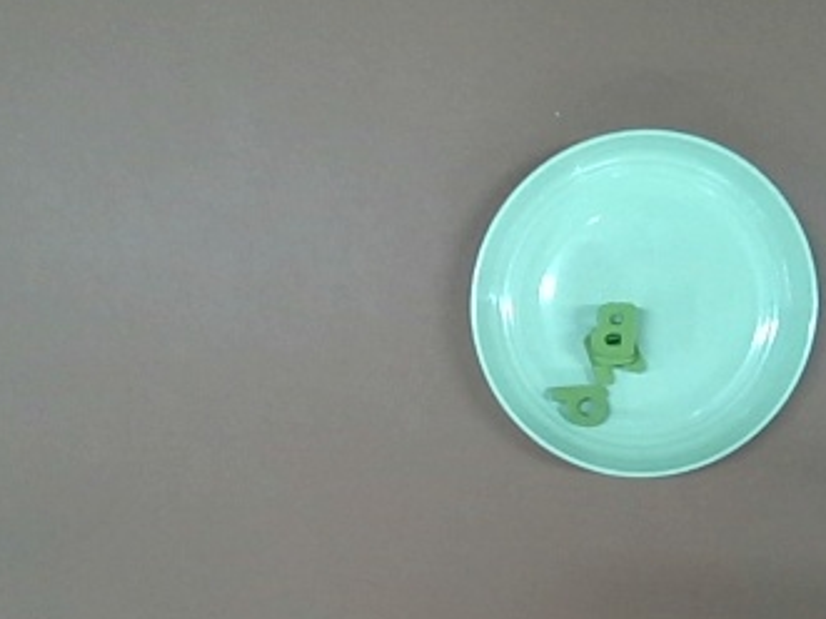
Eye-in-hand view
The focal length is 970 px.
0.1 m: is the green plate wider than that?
Yes
